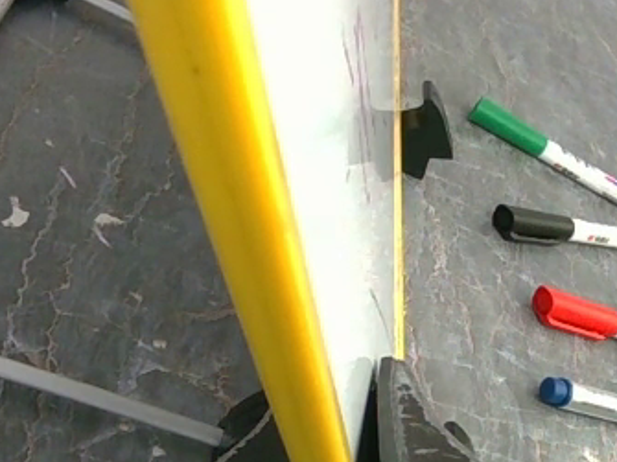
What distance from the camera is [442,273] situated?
29.6cm

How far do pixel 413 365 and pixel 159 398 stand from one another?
0.090 metres

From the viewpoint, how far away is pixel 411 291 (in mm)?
281

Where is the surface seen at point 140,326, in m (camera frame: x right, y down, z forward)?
(-0.045, 0.026, 0.217)

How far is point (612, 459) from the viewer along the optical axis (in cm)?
27.8

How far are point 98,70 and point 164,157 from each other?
0.039 meters

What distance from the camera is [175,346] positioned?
218mm

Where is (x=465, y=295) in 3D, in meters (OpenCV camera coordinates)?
(0.059, 0.024, 0.295)

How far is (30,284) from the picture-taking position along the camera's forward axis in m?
0.209

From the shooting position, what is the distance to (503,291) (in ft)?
1.015

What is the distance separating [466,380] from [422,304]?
31 mm

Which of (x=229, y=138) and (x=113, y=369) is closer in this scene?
(x=229, y=138)

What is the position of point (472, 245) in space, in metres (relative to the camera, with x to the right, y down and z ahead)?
(0.066, 0.006, 0.318)

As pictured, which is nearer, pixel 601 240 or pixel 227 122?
pixel 227 122

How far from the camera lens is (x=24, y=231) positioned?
21.9cm

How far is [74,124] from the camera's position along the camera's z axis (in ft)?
0.826

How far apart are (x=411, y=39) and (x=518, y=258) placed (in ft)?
0.438

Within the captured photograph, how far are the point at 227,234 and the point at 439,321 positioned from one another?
0.225 metres

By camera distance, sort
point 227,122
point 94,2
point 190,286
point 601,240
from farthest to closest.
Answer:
point 601,240
point 94,2
point 190,286
point 227,122

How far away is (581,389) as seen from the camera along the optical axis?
0.280 meters

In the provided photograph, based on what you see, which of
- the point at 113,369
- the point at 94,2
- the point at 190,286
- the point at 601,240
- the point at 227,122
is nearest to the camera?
the point at 227,122

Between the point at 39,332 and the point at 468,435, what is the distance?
0.424 feet
